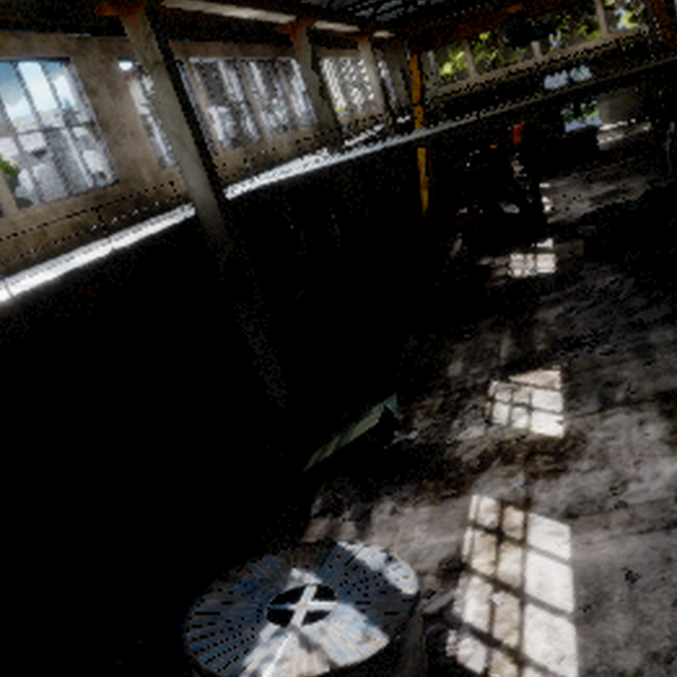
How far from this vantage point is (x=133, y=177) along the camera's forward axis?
19207 mm

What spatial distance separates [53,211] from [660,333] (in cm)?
1117

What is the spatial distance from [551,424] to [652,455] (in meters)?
2.04

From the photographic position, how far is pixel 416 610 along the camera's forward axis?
703 cm

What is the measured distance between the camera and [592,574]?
7972mm

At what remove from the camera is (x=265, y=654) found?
682 centimetres

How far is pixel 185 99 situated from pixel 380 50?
38061mm

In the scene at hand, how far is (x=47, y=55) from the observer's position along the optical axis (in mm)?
17337

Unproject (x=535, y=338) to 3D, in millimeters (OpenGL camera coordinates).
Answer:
(3838, 2, -15537)

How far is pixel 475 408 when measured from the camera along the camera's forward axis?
13194mm

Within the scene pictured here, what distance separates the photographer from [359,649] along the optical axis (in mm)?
6637

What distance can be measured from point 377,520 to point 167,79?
341 inches

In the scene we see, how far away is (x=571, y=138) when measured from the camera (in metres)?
23.5

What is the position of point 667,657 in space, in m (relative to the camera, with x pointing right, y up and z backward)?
(2.75, -2.65, -6.53)

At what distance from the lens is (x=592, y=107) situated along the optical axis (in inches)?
2718

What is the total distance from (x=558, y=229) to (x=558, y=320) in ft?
30.1

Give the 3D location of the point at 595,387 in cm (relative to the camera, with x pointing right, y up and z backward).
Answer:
(399, -76, -1234)
